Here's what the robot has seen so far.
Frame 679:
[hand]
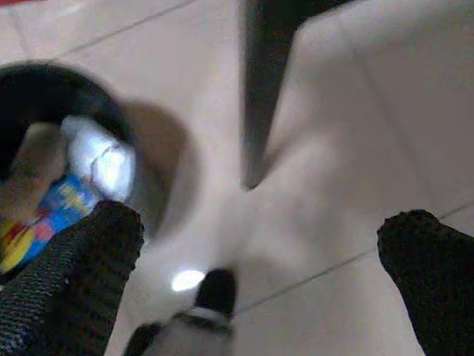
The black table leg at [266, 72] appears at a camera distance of 22.8 cm.
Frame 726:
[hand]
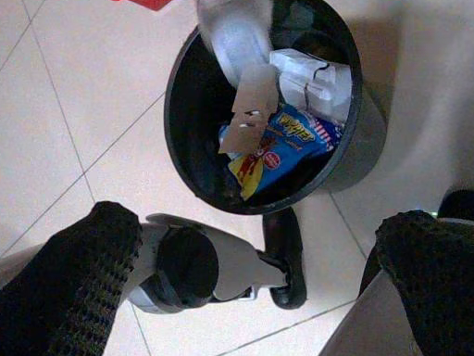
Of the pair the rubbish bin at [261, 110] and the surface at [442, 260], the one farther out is the rubbish bin at [261, 110].
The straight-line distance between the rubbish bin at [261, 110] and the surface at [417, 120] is 23.7 cm.
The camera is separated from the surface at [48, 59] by 106.0 cm.
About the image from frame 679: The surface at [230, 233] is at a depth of 63.5 cm.
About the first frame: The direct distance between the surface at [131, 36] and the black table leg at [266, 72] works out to 55.6 cm.
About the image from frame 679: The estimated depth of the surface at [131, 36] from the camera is 70.2 cm.
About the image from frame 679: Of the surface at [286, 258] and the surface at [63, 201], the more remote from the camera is the surface at [286, 258].
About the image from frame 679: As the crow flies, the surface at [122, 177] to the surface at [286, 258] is 30.0 cm.
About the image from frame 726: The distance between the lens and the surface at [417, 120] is 55.2 cm.
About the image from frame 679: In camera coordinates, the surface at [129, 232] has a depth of 9.6 cm.
